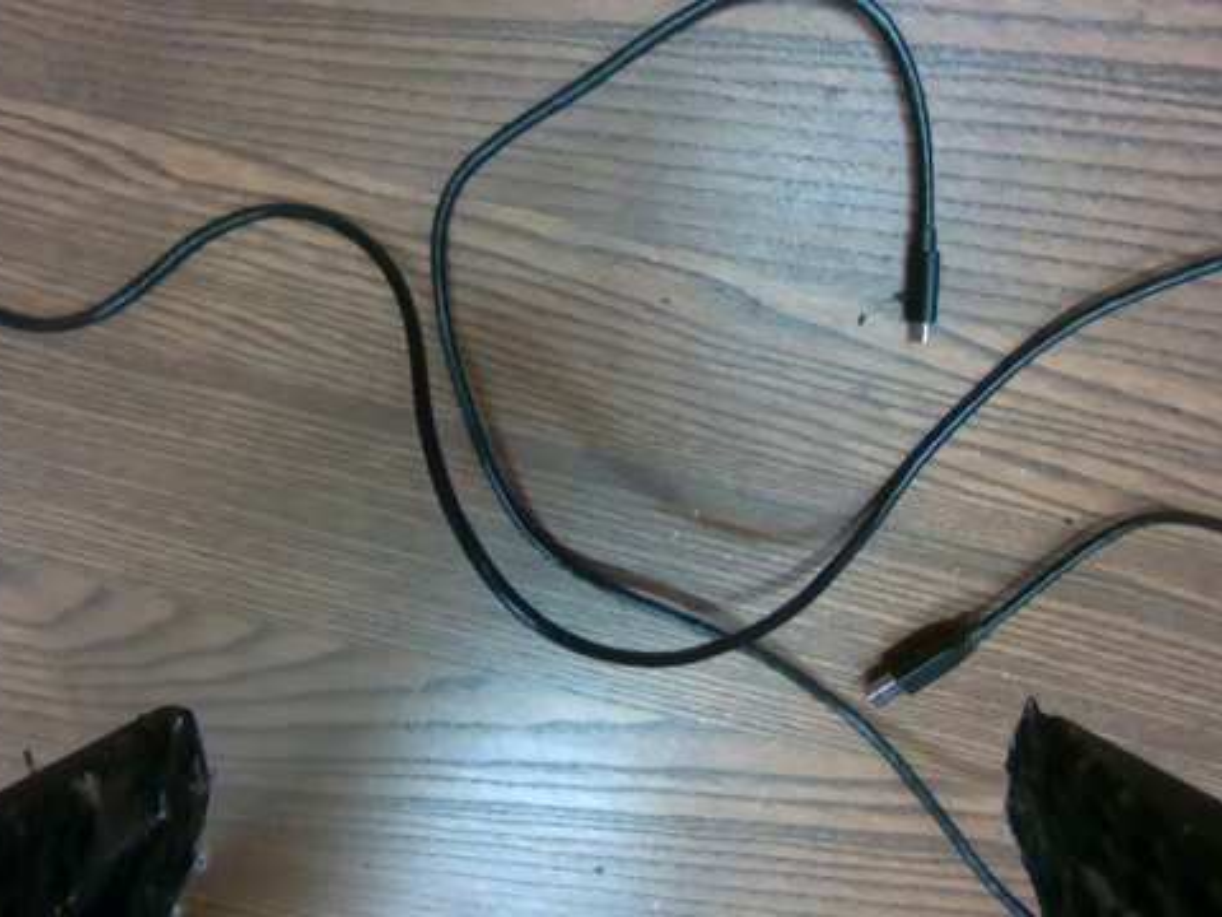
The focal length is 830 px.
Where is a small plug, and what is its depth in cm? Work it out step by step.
Pixel: (938, 645)
Opposite edges: (866, 696), (976, 622)
Size in pixels = sqrt((976 - 866)**2 + (696 - 622)**2) = 133 px
Real size ~ 4.8 cm
Distance = focal length * real size / size in pixels = 830 * 4.8 / 133 = 30.0 cm
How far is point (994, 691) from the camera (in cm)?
30.3
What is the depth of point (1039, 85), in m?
0.256
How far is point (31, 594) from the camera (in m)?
0.304
